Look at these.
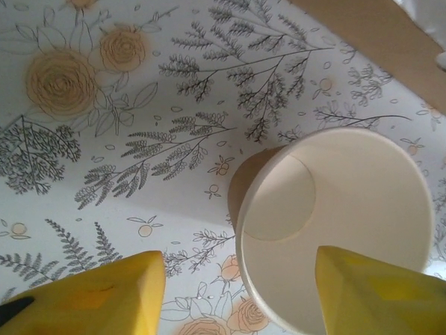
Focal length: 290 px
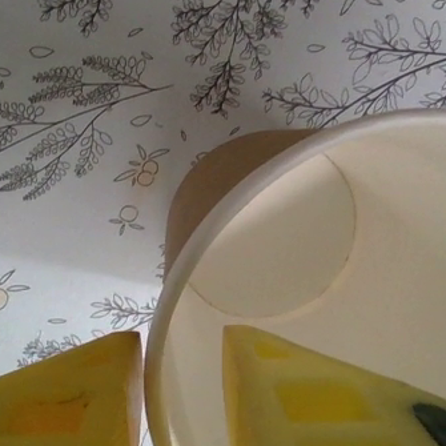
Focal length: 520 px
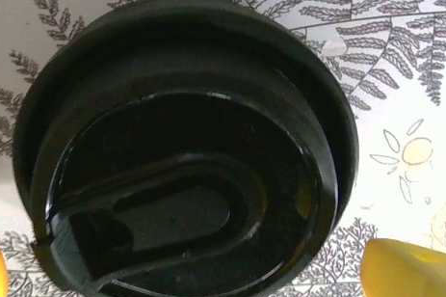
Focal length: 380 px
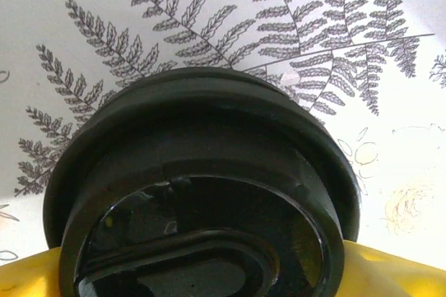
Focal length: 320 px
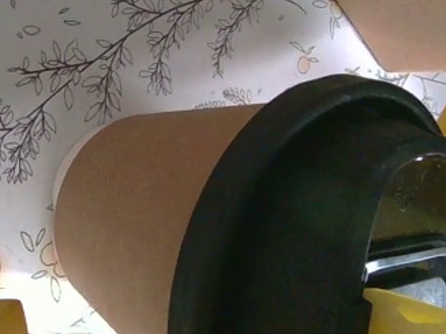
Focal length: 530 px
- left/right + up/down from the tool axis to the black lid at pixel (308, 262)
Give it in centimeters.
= right: 2.0, then up: 1.5
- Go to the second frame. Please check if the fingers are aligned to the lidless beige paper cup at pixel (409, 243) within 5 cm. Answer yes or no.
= No.
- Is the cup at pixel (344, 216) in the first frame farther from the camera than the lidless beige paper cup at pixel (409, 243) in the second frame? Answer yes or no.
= Yes.
